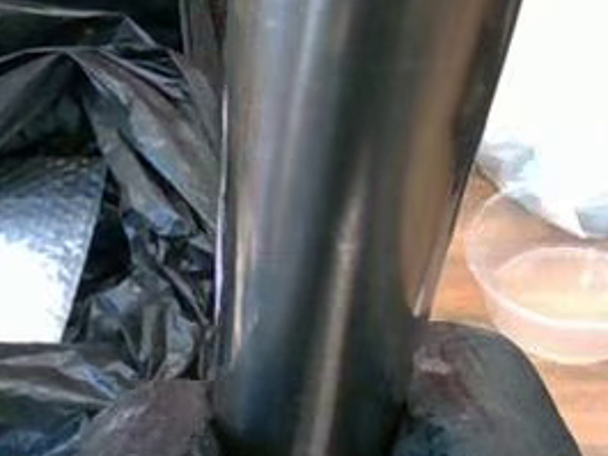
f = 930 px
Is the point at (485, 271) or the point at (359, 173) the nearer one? the point at (359, 173)
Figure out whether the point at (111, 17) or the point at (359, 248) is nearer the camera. the point at (359, 248)
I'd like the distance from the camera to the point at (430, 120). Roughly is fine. 69mm
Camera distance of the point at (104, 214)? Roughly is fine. 661mm
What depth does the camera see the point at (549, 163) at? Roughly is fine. 797mm
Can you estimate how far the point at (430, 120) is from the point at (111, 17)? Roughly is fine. 647mm
